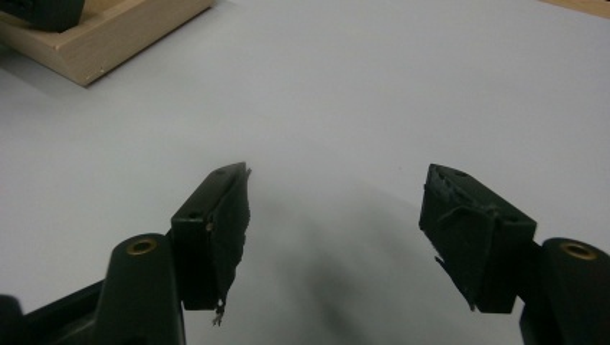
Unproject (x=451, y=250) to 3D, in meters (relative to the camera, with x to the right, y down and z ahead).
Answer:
(0.037, 0.020, 0.079)

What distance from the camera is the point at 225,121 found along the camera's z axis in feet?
0.573

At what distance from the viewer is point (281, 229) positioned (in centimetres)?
14.0

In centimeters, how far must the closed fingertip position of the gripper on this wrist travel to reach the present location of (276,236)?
3.8

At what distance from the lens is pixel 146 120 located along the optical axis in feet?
0.566

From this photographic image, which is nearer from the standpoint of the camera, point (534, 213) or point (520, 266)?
point (520, 266)

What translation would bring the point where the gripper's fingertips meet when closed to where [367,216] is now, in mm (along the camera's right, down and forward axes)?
(21, 12, 33)

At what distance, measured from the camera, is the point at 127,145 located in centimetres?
16.2

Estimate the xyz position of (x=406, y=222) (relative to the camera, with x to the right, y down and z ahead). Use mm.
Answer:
(48, 23, 144)

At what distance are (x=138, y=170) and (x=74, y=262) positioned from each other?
4.8cm

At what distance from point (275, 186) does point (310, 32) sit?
13.5 centimetres

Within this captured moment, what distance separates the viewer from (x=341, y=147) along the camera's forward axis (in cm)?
16.8

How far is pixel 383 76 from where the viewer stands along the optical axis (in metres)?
0.203

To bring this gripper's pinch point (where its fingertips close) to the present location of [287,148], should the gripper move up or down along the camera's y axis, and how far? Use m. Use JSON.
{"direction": "up", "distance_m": 0.021}

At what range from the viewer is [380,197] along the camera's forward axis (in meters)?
0.151

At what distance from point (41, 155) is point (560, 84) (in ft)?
1.032

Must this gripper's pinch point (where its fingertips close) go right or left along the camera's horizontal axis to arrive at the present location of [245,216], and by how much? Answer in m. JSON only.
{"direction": "left", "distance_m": 0.027}

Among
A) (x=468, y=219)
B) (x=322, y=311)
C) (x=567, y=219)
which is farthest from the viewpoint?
(x=567, y=219)

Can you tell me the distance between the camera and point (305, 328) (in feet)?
0.385

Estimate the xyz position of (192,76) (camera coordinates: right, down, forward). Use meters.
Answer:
(-0.070, -0.060, 0.195)

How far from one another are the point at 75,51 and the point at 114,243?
10.7cm

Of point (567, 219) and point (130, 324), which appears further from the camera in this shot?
point (567, 219)

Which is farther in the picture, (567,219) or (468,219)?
(567,219)

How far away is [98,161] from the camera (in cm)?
15.5

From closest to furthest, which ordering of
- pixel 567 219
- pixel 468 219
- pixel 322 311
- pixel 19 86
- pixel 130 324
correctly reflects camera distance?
1. pixel 130 324
2. pixel 468 219
3. pixel 322 311
4. pixel 567 219
5. pixel 19 86

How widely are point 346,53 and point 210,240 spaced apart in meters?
0.182
